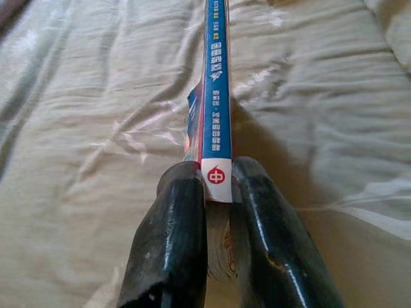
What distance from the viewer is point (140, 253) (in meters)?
0.060

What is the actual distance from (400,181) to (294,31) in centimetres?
17.4

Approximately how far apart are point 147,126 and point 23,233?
15.3cm

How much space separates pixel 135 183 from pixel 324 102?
6.84 inches

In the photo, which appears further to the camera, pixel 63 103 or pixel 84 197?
pixel 63 103

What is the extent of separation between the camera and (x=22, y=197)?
0.265 meters

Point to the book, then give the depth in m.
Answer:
[216,103], 0.115 m

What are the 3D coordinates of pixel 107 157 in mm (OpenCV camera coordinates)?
(-96, 7, 253)

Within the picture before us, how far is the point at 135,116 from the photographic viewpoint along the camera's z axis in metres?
0.270

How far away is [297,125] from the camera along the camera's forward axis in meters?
0.208

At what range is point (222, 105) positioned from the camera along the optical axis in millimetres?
113

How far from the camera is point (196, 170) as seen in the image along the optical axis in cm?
8.6

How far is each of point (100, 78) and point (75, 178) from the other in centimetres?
14.5

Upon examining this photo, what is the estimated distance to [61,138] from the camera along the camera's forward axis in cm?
29.5

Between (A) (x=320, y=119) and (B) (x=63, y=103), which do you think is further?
(B) (x=63, y=103)

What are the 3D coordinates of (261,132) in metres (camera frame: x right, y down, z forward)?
(0.048, -0.016, 0.218)

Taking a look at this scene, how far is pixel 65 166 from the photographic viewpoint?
26.8cm

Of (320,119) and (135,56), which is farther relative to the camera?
(135,56)
